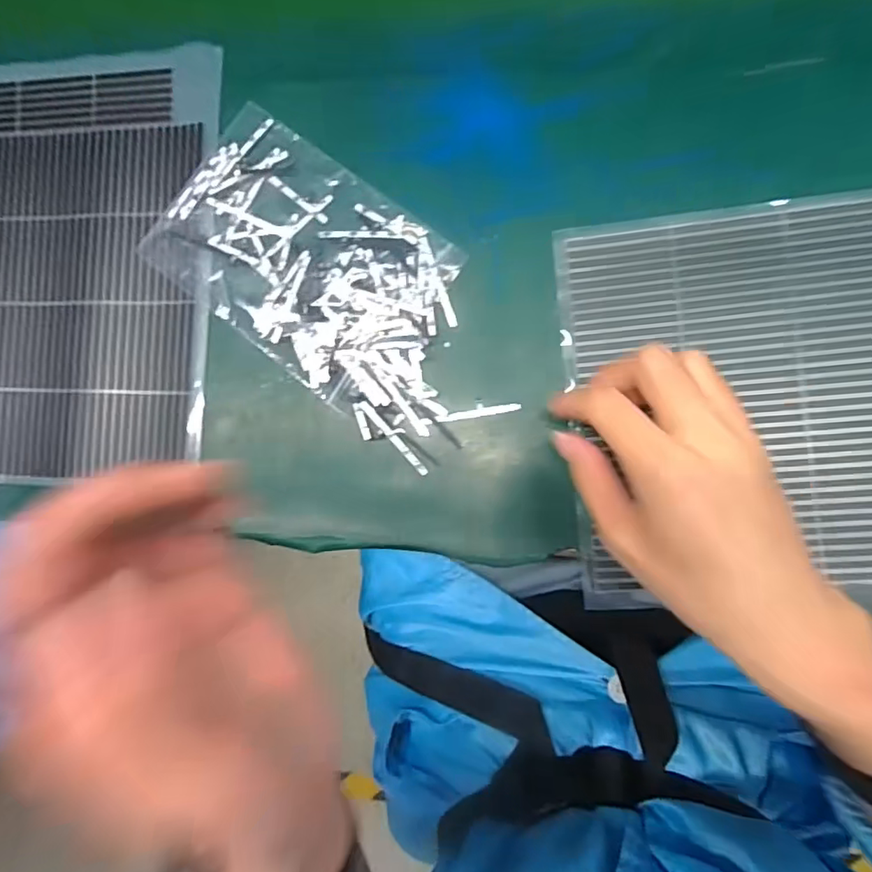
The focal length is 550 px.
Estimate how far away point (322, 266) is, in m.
0.35
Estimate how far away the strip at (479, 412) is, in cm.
34.1
